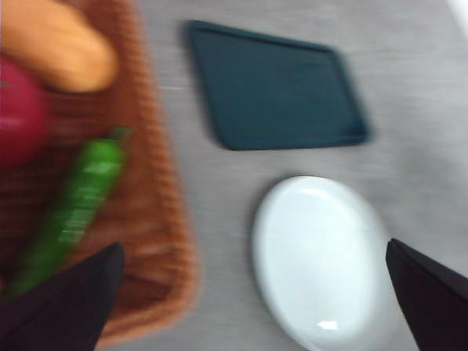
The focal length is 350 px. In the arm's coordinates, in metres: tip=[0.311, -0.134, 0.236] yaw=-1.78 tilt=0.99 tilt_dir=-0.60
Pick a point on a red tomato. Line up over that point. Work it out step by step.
Red tomato: pixel (23, 106)
Going straight down, the gripper lands at: (146, 309)
Error right in the image: about -0.102 m
Error up in the image: about 0.113 m
Image right, in the arm's axes = (cos(yaw), sin(yaw)) = (cos(-1.78), sin(-1.78)) = (-0.208, -0.978)
Image up, in the arm's axes = (-sin(yaw), cos(yaw)) = (0.978, -0.208)
Move = error right * image right + error up * image up = -0.102 * (-0.208, -0.978) + 0.113 * (0.978, -0.208) = (0.132, 0.076) m
Target = tip + move = (0.311, -0.134) + (0.132, 0.076) = (0.443, -0.058) m
Distance to move = sqrt(0.132^2 + 0.076^2) = 0.152 m
Lined up already (within 0.02 m)? 0.152 >= 0.02, so no
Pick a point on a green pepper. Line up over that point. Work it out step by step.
Green pepper: pixel (98, 165)
Going straight down, the gripper lands at: (146, 309)
Error right in the image: about -0.048 m
Error up in the image: about 0.099 m
Image right, in the arm's axes = (cos(yaw), sin(yaw)) = (cos(-1.78), sin(-1.78)) = (-0.208, -0.978)
Image up, in the arm's axes = (-sin(yaw), cos(yaw)) = (0.978, -0.208)
Move = error right * image right + error up * image up = -0.048 * (-0.208, -0.978) + 0.099 * (0.978, -0.208) = (0.107, 0.026) m
Target = tip + move = (0.311, -0.134) + (0.107, 0.026) = (0.418, -0.108) m
Distance to move = sqrt(0.107^2 + 0.026^2) = 0.110 m
Lined up already (within 0.02 m)? 0.110 >= 0.02, so no
